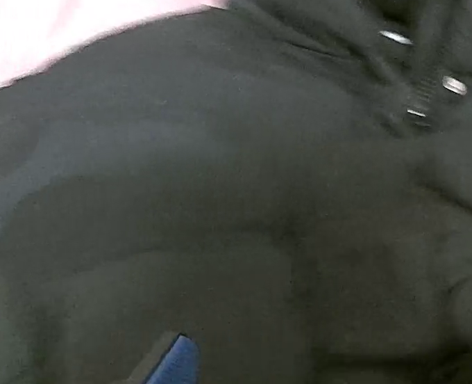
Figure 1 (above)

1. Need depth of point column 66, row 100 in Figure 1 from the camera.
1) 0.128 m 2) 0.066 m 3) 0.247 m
3) 0.247 m
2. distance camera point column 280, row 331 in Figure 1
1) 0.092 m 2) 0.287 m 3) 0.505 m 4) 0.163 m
4) 0.163 m
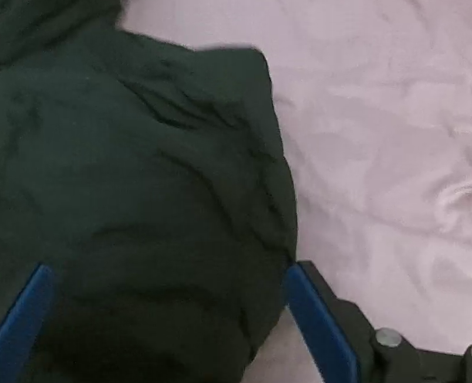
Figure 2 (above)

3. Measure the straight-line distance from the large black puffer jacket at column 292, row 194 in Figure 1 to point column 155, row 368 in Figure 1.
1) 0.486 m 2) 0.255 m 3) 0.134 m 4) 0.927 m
3) 0.134 m
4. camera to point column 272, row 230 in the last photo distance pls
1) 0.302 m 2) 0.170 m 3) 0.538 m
2) 0.170 m
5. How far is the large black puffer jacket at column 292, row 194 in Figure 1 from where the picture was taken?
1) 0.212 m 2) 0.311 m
1) 0.212 m
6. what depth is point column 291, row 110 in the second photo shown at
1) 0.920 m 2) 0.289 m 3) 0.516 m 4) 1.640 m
2) 0.289 m
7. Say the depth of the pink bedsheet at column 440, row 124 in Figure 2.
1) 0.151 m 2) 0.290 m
2) 0.290 m
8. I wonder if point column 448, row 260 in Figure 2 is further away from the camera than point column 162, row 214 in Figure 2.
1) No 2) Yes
2) Yes
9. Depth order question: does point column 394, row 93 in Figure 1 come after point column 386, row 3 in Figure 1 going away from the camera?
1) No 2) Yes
1) No
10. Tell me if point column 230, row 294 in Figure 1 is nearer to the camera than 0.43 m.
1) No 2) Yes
2) Yes
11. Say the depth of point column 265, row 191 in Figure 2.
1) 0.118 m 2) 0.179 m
2) 0.179 m
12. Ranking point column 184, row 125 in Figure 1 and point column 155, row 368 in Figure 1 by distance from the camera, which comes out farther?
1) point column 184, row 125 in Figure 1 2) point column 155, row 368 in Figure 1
1) point column 184, row 125 in Figure 1
